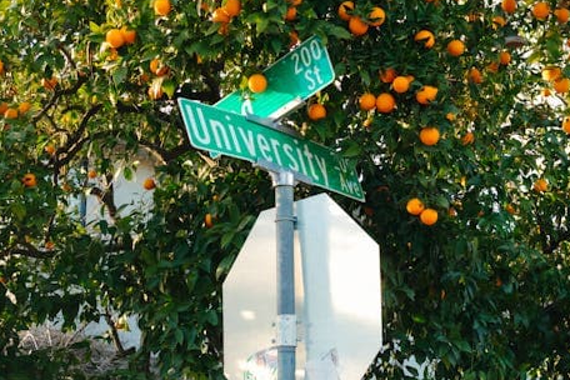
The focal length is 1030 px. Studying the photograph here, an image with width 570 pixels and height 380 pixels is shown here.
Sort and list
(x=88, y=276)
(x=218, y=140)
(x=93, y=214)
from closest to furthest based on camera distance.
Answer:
(x=218, y=140)
(x=88, y=276)
(x=93, y=214)

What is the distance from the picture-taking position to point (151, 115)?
7584 mm

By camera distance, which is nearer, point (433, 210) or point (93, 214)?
point (433, 210)

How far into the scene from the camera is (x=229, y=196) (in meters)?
6.96

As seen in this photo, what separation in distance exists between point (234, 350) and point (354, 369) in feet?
1.93

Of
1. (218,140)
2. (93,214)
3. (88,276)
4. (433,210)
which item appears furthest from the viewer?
(93,214)

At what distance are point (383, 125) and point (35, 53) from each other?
7.91ft

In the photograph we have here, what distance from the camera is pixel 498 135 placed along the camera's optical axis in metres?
7.35

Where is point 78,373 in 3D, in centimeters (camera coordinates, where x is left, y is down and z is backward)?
(158, 140, -801)

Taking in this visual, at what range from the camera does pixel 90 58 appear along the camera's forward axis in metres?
7.11

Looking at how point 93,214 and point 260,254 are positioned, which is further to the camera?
point 93,214

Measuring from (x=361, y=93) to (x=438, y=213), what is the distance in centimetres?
92

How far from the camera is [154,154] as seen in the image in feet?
32.5

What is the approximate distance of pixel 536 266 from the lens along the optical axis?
8.52m

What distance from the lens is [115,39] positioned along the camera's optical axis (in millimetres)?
6469

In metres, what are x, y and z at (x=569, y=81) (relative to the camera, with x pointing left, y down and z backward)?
(-2.27, -0.86, -8.16)

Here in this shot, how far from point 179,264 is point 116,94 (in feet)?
3.89

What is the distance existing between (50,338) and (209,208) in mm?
5084

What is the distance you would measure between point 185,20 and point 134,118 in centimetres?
143

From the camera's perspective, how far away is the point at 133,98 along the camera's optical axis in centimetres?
750

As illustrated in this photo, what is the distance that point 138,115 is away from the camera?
7.59 metres

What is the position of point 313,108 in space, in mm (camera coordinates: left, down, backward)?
(-172, -500, -6281)

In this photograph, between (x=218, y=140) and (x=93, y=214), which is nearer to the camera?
(x=218, y=140)
